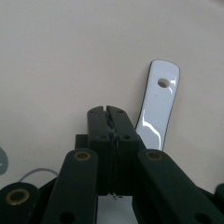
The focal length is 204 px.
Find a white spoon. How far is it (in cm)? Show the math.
Location: (160, 100)
Opposite edges: (143, 101), (171, 107)
Size in pixels = √((171 - 143)² + (107 - 101)²) = 29 px
Real size ≈ 1.7 cm
Distance = focal length × real size / size in pixels = 204 × 1.7 / 29 = 12.0 cm
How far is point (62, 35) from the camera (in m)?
0.143
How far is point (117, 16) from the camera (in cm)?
14.3
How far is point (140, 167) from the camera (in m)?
0.068
